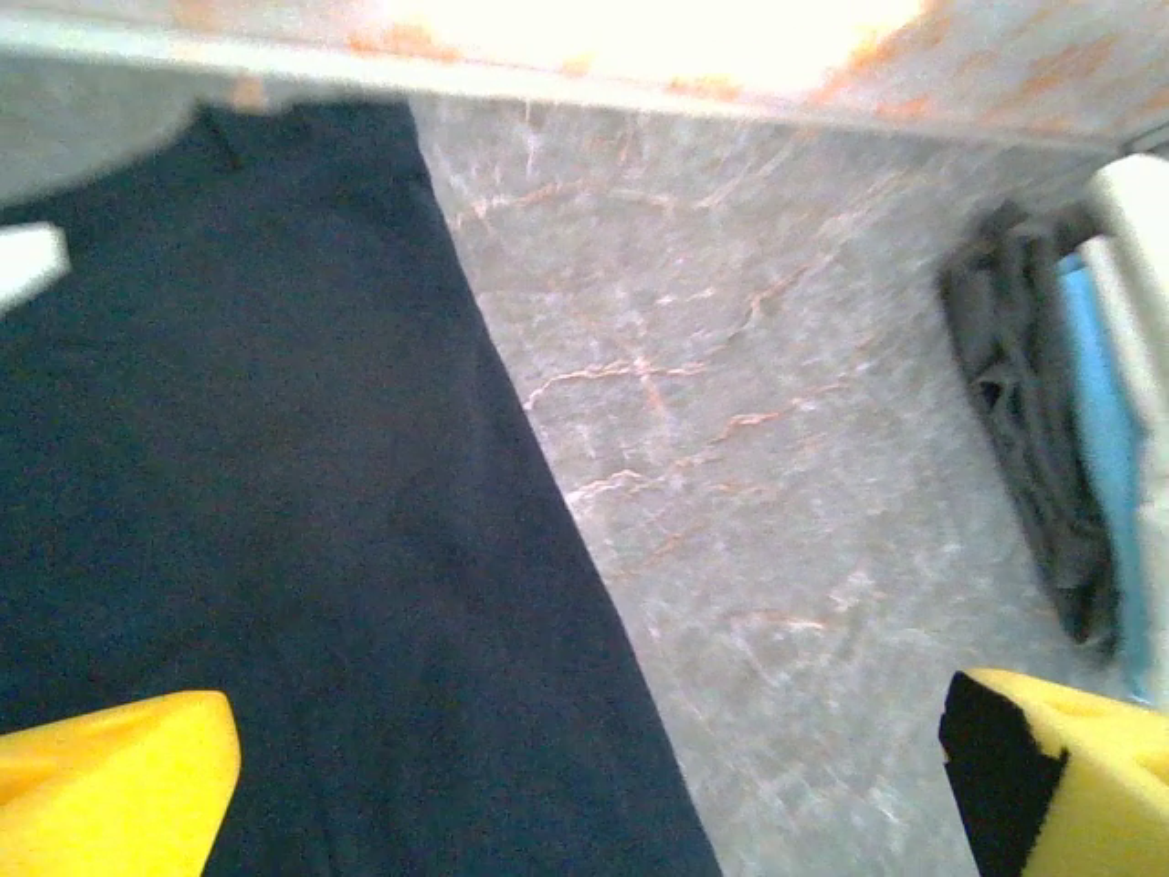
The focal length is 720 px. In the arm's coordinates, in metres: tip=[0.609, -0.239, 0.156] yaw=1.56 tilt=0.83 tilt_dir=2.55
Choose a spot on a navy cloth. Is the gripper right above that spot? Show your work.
Navy cloth: pixel (282, 497)
Where the gripper would land: (356, 647)
Gap right in the image ≈ -0.023 m
Gap up in the image ≈ 0.042 m
Image right, in the arm's axes = (cos(yaw), sin(yaw)) = (cos(1.56), sin(1.56)) = (0.011, 1.000)
Image up, in the arm's axes = (-sin(yaw), cos(yaw)) = (-1.000, 0.011)
Move = gap right · image right + gap up · image up = -0.023 · (0.011, 1.000) + 0.042 · (-1.000, 0.011) = (-0.042, -0.023) m
Target = tip + move = (0.609, -0.239) + (-0.042, -0.023) = (0.567, -0.262) m
Length of the move = √((-0.042)² + (-0.023)²) = 0.048 m
Lined up (within 0.02 m)? 0.048 ≥ 0.02, so no
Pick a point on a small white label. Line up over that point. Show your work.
Small white label: pixel (33, 256)
Where the gripper would land: (356, 647)
Gap right in the image ≈ -0.088 m
Gap up in the image ≈ 0.102 m
Image right, in the arm's axes = (cos(yaw), sin(yaw)) = (cos(1.56), sin(1.56)) = (0.011, 1.000)
Image up, in the arm's axes = (-sin(yaw), cos(yaw)) = (-1.000, 0.011)
Move = gap right · image right + gap up · image up = -0.088 · (0.011, 1.000) + 0.102 · (-1.000, 0.011) = (-0.103, -0.087) m
Target = tip + move = (0.609, -0.239) + (-0.103, -0.087) = (0.506, -0.326) m
Length of the move = √((-0.103)² + (-0.087)²) = 0.135 m
Lined up before moving (within 0.02 m)? 0.135 ≥ 0.02, so no
